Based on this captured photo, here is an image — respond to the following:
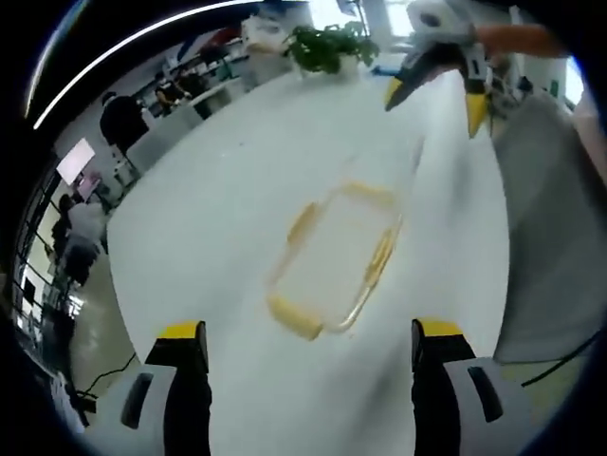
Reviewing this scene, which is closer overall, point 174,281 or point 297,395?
point 297,395

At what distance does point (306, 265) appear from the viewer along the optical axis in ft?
0.766

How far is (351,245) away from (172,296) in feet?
0.942

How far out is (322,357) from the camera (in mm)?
168

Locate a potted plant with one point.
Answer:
(327, 47)

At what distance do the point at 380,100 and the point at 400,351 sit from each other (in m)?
0.589

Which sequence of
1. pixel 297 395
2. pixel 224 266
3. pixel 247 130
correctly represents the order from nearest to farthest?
1. pixel 297 395
2. pixel 224 266
3. pixel 247 130

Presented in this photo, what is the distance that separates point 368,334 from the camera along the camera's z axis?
0.560 feet

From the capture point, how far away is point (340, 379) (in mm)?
151

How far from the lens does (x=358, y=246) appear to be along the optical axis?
230 mm

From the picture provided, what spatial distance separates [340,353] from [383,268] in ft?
0.333

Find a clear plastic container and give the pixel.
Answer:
(334, 259)

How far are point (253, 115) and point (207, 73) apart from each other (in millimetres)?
4178

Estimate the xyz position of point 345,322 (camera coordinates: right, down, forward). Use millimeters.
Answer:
(36, 95, 184)

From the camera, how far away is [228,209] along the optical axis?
335mm

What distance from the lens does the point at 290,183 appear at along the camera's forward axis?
0.329 metres

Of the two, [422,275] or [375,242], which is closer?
[422,275]

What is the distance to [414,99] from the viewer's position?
443 millimetres

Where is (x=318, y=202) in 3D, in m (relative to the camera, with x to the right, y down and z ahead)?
(0.013, -0.036, 0.287)
